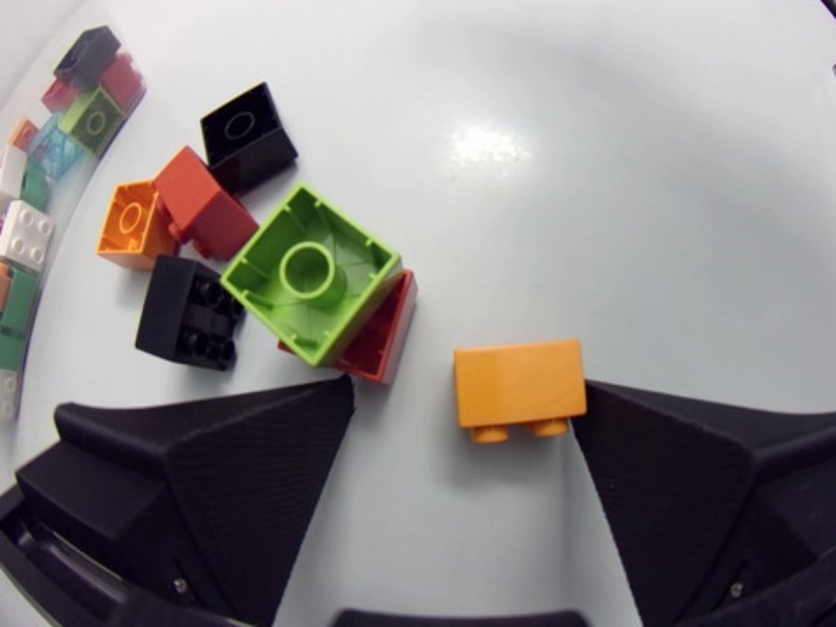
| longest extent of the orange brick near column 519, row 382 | 0.032 meters |
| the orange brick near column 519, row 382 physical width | 0.019 meters |
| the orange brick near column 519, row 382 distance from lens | 0.092 meters |
